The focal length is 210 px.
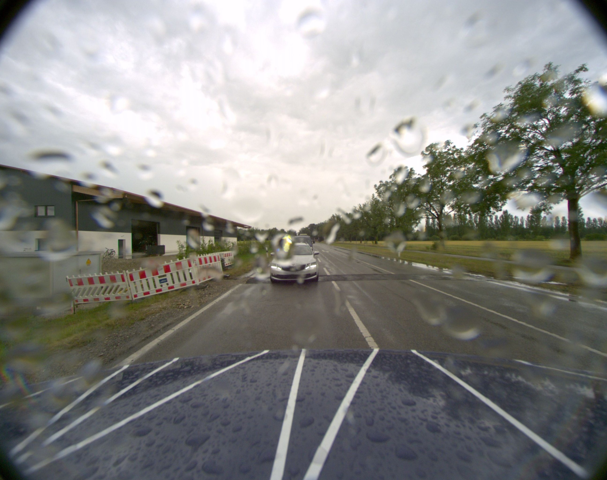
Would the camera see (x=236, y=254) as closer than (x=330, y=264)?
No

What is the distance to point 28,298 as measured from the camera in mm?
7574

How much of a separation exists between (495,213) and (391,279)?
16.2m

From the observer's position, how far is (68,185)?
2188cm

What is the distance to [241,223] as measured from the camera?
64.7m

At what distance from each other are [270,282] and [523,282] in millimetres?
9939

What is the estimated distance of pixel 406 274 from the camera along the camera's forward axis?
32.8 ft

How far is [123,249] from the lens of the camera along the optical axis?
28.3 m

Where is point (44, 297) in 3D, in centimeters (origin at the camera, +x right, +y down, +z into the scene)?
(-922, 193, 756)

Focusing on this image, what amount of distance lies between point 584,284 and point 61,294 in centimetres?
1937

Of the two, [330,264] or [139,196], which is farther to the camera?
[139,196]

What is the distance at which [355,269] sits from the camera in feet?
37.4

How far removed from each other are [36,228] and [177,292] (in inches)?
1093

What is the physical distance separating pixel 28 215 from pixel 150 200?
10.6m

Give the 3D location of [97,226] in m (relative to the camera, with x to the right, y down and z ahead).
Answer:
(-23.81, -1.76, 24.50)

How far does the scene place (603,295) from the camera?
6614 millimetres

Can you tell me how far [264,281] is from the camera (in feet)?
29.0

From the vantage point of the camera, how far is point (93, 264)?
9210 millimetres

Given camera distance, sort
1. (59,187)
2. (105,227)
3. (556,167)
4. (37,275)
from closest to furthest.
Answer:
(37,275), (556,167), (59,187), (105,227)

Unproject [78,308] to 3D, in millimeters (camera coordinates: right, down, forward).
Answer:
(-9147, 2644, 8600)

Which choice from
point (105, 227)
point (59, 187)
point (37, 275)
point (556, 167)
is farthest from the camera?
point (105, 227)

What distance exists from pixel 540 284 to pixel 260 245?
33116mm
